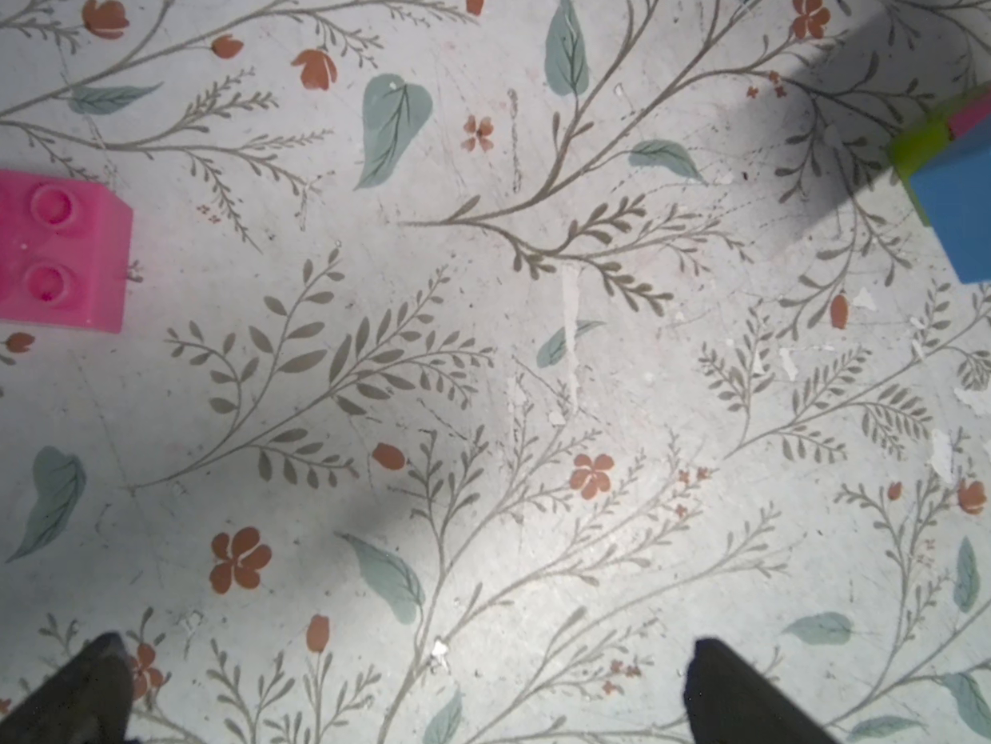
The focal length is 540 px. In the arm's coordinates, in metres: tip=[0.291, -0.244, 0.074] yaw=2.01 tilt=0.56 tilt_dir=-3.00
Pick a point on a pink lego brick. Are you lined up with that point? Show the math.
Pink lego brick: at (38, 233)
Spot straight below the gripper: (388, 568)
Offset right in the picture ≈ -0.082 m
Offset up in the picture ≈ 0.081 m
Picture right, in the arm's axes = (cos(yaw), sin(yaw)) = (cos(2.01), sin(2.01)) = (-0.425, 0.905)
Picture up, in the arm's axes = (-sin(yaw), cos(yaw)) = (-0.905, -0.425)
Move = offset right × picture right + offset up × picture up = -0.082 × (-0.425, 0.905) + 0.081 × (-0.905, -0.425) = (-0.038, -0.109) m
New position = tip + move = (0.291, -0.244) + (-0.038, -0.109) = (0.253, -0.353) m
Length of the move = √((-0.038)² + (-0.109)²) = 0.115 m
Lined up (within 0.02 m)? 0.115 ≥ 0.02, so no
